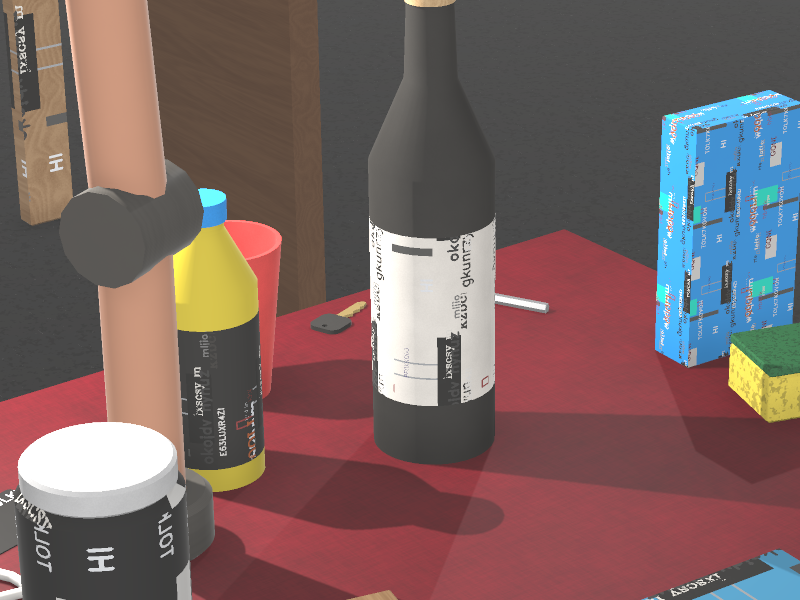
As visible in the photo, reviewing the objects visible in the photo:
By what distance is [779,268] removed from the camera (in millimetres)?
1590

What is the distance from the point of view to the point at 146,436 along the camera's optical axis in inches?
48.21

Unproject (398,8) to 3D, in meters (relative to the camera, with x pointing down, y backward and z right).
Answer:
(-0.647, -5.262, -0.003)

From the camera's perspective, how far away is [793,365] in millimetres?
1487

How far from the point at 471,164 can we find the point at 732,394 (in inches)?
10.62

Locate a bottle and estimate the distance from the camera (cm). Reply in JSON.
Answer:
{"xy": [219, 354], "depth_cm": 139.1}

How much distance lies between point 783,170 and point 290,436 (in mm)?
371

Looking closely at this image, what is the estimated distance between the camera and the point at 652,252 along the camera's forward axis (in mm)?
3958

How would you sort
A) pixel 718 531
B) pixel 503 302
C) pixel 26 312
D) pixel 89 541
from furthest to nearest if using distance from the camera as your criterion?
pixel 26 312
pixel 503 302
pixel 718 531
pixel 89 541

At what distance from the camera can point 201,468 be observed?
4.660 feet

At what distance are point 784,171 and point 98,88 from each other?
0.52 metres

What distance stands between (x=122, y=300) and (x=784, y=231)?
0.50 metres

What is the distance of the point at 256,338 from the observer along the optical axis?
1410 mm

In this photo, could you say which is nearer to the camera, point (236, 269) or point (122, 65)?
point (122, 65)

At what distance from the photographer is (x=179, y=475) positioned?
4.010 ft

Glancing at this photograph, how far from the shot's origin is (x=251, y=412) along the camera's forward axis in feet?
4.66

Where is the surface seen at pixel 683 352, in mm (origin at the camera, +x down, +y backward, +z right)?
(35, -1574, 188)

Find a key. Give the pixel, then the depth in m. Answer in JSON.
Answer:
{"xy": [337, 320], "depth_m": 1.646}
